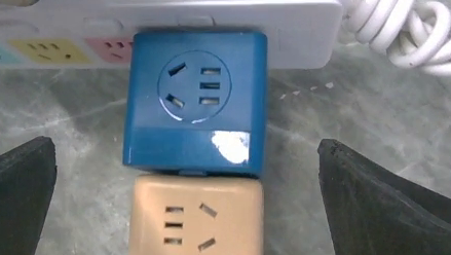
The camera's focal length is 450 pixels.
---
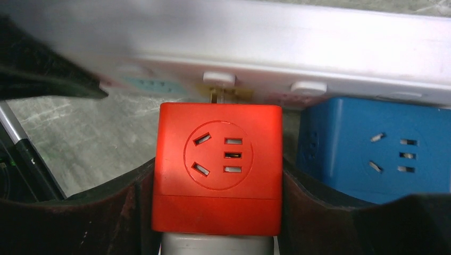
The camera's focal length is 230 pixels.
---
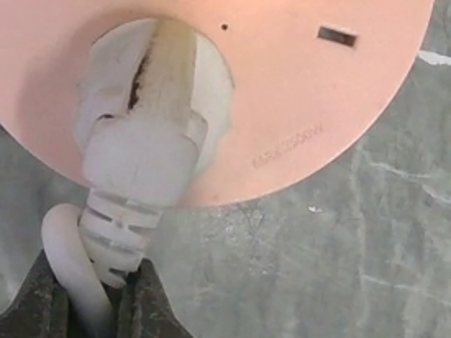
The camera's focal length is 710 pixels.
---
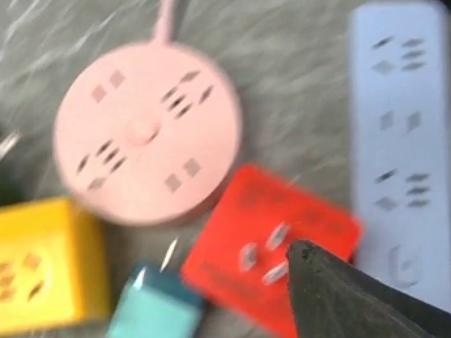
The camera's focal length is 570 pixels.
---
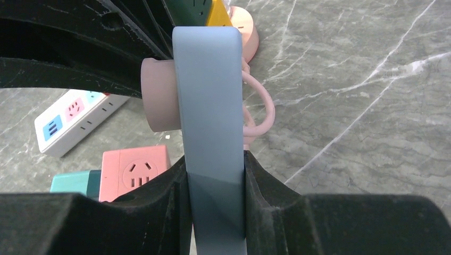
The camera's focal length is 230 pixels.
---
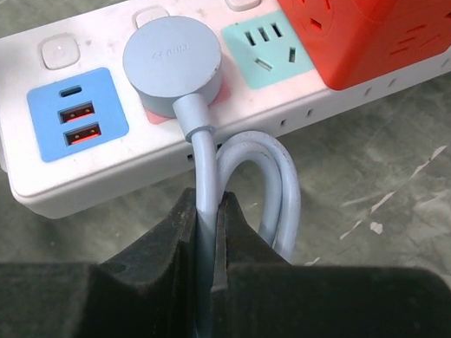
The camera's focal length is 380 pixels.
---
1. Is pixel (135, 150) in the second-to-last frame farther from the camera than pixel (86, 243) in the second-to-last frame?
yes
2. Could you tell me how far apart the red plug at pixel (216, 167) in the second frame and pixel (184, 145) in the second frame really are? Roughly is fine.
2cm
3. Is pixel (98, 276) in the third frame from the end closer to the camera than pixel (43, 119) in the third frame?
no
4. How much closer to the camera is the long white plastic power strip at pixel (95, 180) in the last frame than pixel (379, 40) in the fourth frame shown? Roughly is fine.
16cm
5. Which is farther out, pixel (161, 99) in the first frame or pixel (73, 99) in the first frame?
pixel (73, 99) in the first frame
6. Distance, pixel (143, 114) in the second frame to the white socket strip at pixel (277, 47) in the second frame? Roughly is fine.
16cm
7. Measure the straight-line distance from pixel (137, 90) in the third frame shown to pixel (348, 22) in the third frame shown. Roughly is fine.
5cm
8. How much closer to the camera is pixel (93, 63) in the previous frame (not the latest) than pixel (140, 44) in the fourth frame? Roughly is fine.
20cm
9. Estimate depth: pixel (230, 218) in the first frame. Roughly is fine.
19cm
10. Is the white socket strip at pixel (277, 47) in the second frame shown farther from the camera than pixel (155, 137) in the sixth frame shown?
no
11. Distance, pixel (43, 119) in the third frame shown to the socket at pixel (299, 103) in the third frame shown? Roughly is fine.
5cm
